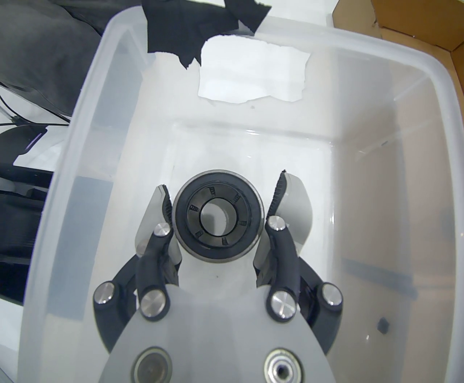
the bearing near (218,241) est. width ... 0.051 m
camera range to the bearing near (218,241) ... 0.098 m
